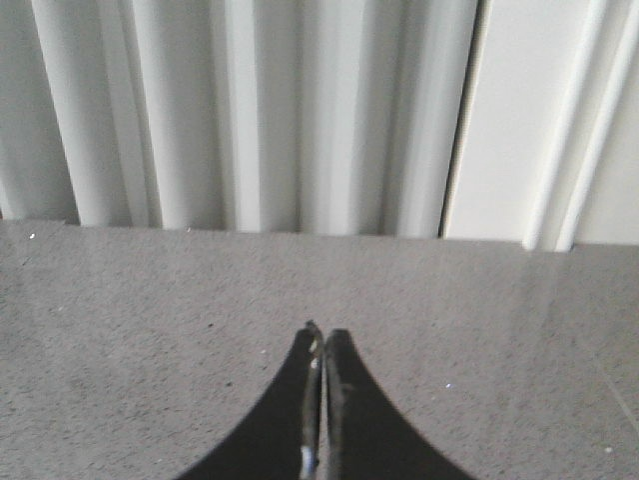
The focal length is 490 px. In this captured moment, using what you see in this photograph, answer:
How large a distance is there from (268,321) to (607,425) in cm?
34.2

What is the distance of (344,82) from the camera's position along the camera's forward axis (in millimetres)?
622

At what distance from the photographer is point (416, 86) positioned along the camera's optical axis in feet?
2.06

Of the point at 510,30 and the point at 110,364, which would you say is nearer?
the point at 110,364

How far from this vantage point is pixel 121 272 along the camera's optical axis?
626mm

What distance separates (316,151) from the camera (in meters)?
0.68

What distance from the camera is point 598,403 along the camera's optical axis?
0.46m

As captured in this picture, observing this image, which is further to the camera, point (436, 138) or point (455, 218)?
point (455, 218)

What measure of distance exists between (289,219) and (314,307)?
20.1 cm

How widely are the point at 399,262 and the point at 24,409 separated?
447 mm

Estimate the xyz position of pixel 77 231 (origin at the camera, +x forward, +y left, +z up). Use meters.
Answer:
(0.713, 0.356, -0.003)

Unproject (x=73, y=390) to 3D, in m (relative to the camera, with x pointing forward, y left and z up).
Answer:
(0.459, 0.233, -0.150)

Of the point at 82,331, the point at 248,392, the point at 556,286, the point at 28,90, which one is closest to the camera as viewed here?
the point at 248,392

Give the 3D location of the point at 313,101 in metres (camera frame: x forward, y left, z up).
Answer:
(0.651, 0.014, 0.170)

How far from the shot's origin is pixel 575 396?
1.531 ft

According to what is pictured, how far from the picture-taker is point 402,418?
0.07 metres

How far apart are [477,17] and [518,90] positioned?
0.334 feet

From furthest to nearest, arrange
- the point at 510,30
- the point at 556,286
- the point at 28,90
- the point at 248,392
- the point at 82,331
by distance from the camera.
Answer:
the point at 28,90
the point at 556,286
the point at 510,30
the point at 82,331
the point at 248,392

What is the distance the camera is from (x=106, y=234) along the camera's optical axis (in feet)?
2.32

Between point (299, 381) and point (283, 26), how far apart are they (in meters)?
0.58

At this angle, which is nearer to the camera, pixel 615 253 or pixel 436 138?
pixel 436 138

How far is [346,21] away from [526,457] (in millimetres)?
490

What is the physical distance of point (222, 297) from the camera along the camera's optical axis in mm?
586
